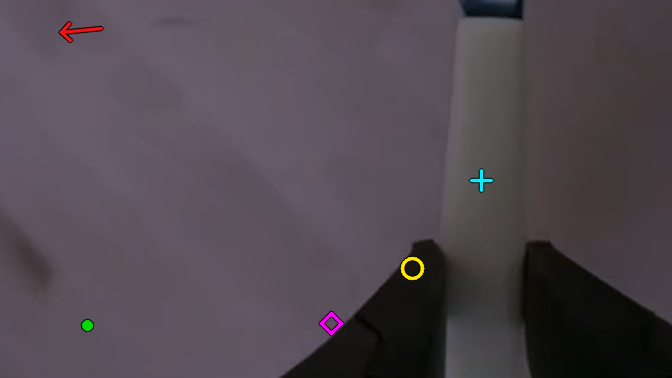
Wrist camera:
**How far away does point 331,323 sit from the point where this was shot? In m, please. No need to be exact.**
0.17 metres

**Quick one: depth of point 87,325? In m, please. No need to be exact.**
0.23 metres

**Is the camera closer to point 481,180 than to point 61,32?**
Yes

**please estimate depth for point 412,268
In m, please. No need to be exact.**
0.09 metres

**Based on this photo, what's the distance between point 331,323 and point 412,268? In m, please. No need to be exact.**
0.08 metres

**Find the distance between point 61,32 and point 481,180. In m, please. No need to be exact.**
0.14 metres

